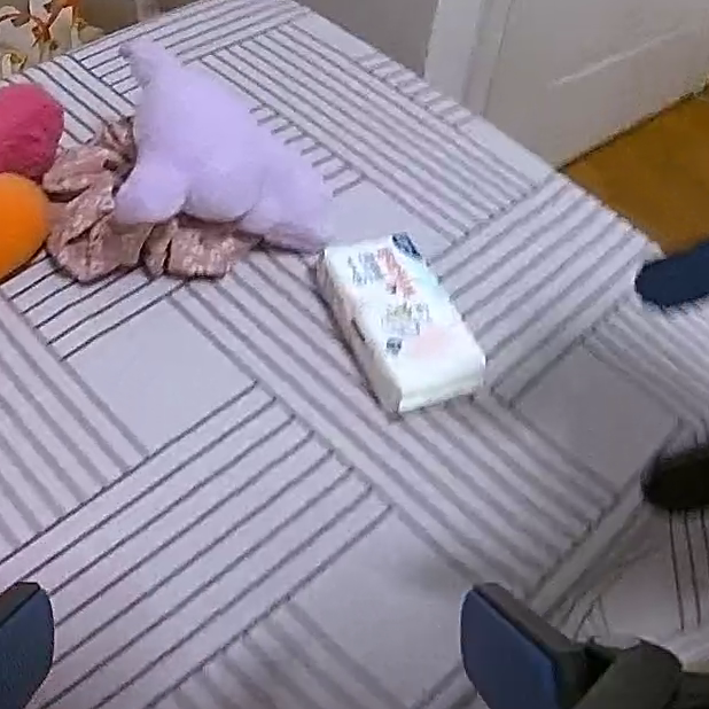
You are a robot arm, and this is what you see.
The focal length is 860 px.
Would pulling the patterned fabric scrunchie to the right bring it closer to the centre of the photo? yes
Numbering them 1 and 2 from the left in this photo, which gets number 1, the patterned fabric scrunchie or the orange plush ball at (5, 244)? the orange plush ball
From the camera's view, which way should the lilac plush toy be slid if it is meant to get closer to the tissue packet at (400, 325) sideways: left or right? right
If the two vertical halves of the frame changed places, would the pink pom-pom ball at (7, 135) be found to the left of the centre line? no
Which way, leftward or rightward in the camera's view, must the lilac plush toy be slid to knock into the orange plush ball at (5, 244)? leftward
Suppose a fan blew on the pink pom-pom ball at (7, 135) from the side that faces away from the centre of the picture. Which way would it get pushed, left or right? right
